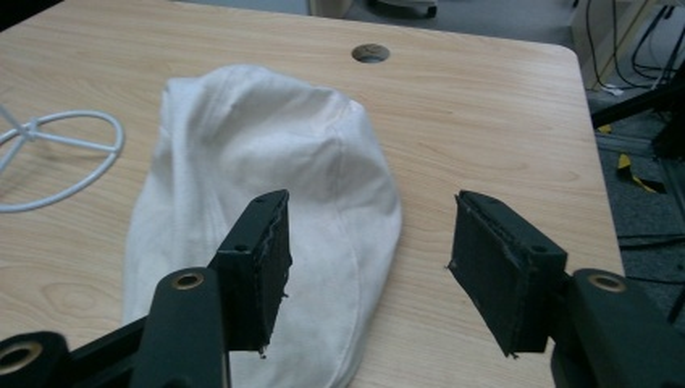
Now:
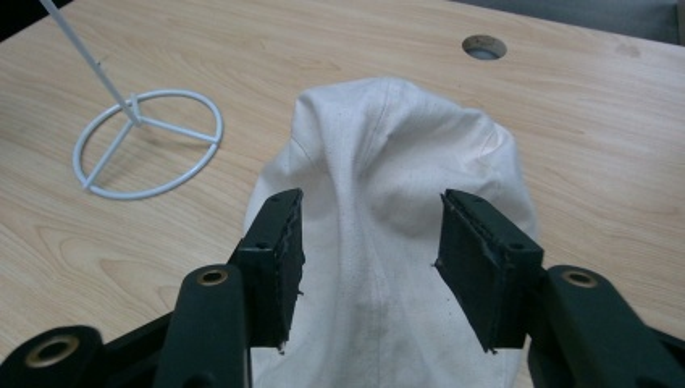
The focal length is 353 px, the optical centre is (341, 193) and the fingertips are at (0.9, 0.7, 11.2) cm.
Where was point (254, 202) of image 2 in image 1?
[143, 197]
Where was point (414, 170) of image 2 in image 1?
[264, 136]
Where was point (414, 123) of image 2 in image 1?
[260, 96]
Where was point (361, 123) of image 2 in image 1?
[200, 94]
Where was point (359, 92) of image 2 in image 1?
[206, 73]
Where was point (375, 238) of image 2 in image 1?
[230, 197]
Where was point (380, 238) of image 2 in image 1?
[236, 198]
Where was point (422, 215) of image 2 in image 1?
[274, 175]
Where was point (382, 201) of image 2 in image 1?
[235, 165]
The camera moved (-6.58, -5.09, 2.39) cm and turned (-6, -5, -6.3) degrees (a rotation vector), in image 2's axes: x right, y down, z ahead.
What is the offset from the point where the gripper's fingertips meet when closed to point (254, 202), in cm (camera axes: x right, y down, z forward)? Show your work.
In image 1: (143, 197)
Lens distortion: small
Corrected for the turn = (143, 197) rotated by (6, 5, 6.3) degrees = (183, 141)
Parallax in x = 183 − 254 = -71 px
Pixels from centre = 183 − 341 = -158 px
Depth = (focal length × move right − pixels from centre × move ahead) / parallax = (353 × (-6.58) − (-158) × 2.39) / (-71) = (-2322.74 − (-377.62)) / (-71) = -1945.12 / (-71) = 27.4 cm
Right of the camera = (x − centre x) × depth / focal length = (254 − 341) × 27.4 / 353 = -6.8 cm
Down from the camera = (y − centre y) × depth / focal length = (202 − 193) × 27.4 / 353 = 0.7 cm
Offset = (right, down, depth) − fingertips = (-6.8, 0.7, 27.4) − (0.9, 0.7, 11.2) = (-7.7, 0.0, 16.2) cm
Is that point where the fingertips would close? no
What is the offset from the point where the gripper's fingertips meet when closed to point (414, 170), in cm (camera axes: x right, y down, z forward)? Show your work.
In image 1: (264, 136)
Lens distortion: small
Corrected for the turn = (264, 136) rotated by (6, 5, 6.3) degrees = (303, 92)
Parallax in x = 303 − 414 = -111 px
Pixels from centre = 303 − 341 = -38 px
Depth = (focal length × move right − pixels from centre × move ahead) / parallax = (353 × (-6.58) − (-38) × 2.39) / (-111) = (-2322.74 − (-90.82)) / (-111) = -2231.92 / (-111) = 20.1 cm
Right of the camera = (x − centre x) × depth / focal length = (414 − 341) × 20.1 / 353 = 4.2 cm
Down from the camera = (y − centre y) × depth / focal length = (170 − 193) × 20.1 / 353 = -1.3 cm
Offset = (right, down, depth) − fingertips = (4.2, -1.3, 20.1) − (0.9, 0.7, 11.2) = (3.3, -2.0, 8.9) cm
Is that point where the fingertips would close? no
